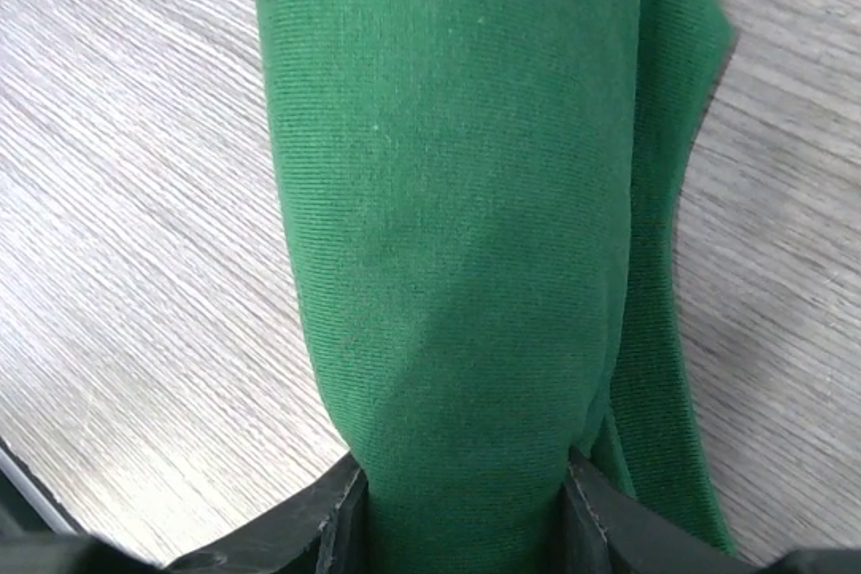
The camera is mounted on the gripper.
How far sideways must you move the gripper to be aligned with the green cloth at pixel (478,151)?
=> right 0.2 cm
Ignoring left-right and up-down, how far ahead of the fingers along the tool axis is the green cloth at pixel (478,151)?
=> 0.5 cm
